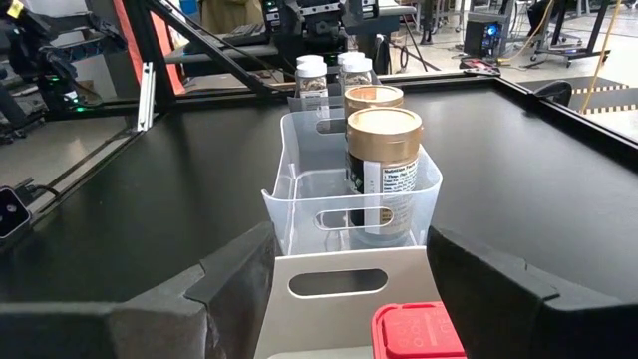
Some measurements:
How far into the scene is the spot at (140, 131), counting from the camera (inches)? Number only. 24.7
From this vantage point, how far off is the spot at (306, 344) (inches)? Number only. 8.1
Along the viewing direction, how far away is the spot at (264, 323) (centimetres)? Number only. 19.7
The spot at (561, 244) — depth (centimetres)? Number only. 28.6
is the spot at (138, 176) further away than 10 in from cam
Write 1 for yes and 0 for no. 1
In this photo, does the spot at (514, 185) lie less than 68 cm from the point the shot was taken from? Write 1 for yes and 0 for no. 1
